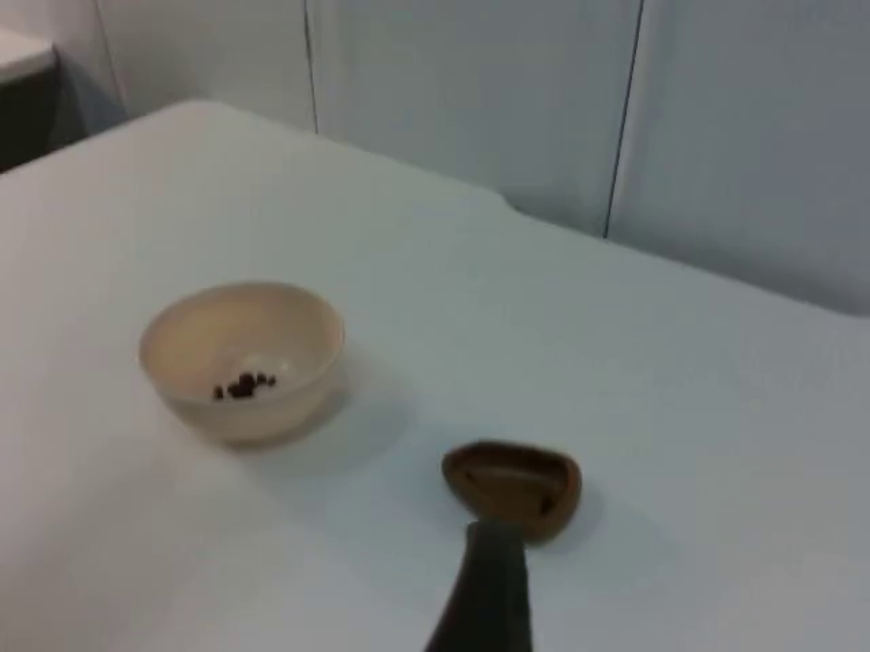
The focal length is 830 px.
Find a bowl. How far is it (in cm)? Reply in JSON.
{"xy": [241, 356], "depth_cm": 66.5}
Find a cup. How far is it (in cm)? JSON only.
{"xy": [513, 486], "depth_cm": 55.9}
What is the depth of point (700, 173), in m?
0.78
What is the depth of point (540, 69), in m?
0.82
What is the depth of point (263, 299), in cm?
65.5
